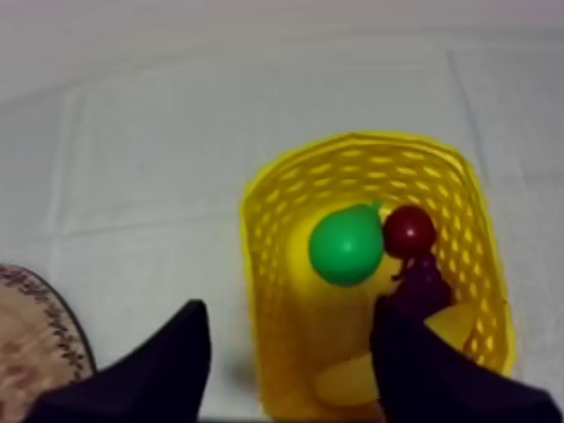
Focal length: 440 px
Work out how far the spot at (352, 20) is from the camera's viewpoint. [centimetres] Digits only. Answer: 46.5
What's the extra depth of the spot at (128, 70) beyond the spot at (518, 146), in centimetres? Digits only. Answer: 9.2
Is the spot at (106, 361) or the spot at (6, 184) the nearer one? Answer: spot at (106, 361)
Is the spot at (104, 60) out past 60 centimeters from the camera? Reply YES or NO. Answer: NO.
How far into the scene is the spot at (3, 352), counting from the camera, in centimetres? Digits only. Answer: 39.8
